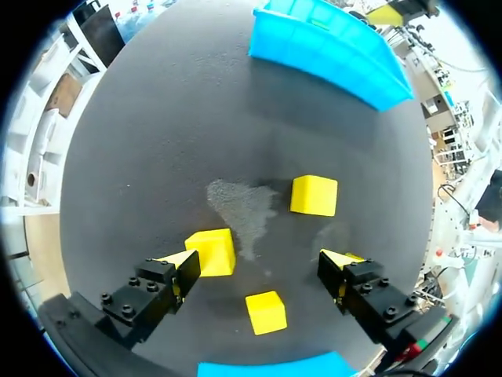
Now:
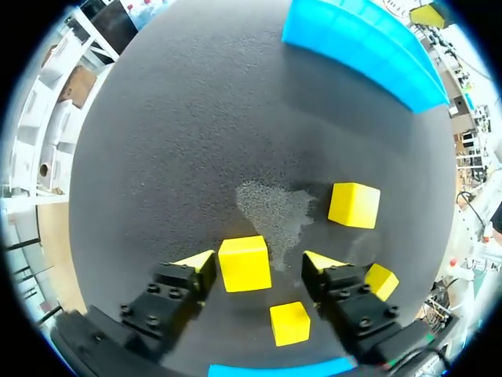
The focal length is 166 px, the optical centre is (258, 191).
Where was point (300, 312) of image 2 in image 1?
[275, 301]
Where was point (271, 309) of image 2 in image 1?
[247, 298]
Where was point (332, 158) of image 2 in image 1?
[293, 156]
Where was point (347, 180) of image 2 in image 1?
[304, 174]
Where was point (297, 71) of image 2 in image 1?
[262, 82]
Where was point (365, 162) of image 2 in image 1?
[326, 159]
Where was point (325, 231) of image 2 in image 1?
[290, 222]
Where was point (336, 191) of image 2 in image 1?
[295, 185]
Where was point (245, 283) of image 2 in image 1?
[216, 267]
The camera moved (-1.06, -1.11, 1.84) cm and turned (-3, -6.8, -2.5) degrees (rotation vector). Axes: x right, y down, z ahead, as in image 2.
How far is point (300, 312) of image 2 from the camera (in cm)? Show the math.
In image 1: (275, 301)
Lens distortion: too large to triangulate
Depth by eye ~ 11.2 cm
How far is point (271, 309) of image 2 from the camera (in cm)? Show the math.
In image 1: (247, 298)
Lens distortion: too large to triangulate
Depth by eye ~ 12.3 cm
